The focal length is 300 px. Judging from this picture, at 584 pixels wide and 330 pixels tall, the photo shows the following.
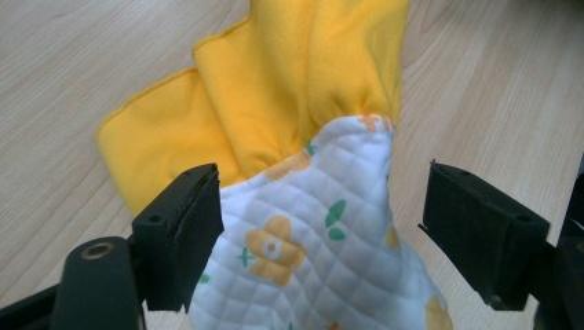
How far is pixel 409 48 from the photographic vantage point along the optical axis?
218 mm

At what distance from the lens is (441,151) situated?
0.630 feet

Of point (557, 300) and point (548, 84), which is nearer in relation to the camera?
point (557, 300)

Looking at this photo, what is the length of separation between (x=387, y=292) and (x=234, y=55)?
12.4 centimetres

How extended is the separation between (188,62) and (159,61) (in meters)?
0.02

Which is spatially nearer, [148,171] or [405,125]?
[148,171]

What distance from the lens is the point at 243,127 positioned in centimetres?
14.3

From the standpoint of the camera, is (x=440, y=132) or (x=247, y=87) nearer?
(x=247, y=87)

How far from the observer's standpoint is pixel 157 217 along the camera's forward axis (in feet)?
0.22

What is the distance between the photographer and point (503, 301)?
72 mm

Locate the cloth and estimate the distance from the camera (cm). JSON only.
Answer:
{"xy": [303, 179], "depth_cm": 12.8}

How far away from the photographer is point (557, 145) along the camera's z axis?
198 mm

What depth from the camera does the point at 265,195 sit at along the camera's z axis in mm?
137

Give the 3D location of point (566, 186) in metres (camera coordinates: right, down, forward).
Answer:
(0.174, 0.013, 0.188)

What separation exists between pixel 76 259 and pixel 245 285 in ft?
0.28

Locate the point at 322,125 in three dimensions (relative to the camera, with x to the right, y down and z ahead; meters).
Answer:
(0.012, -0.015, 0.116)

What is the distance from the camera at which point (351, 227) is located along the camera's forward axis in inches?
3.98

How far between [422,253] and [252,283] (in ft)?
0.33
